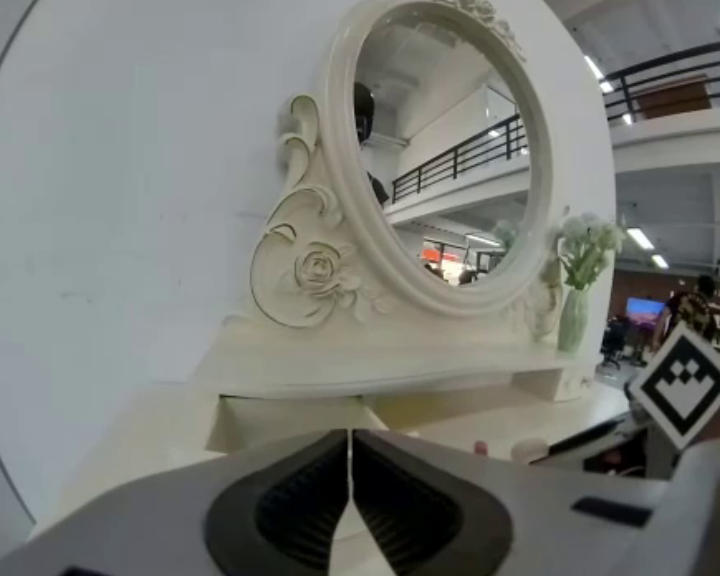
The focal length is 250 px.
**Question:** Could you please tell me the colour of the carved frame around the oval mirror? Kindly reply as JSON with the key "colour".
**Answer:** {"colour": "cream"}

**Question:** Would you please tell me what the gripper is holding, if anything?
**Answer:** Nothing; it appears empty.

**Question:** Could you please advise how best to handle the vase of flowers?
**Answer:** Grip the vase gently, keeping it upright.

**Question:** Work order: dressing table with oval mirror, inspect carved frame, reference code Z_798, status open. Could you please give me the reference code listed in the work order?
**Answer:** Z_798

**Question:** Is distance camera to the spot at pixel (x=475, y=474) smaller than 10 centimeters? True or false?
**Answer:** True

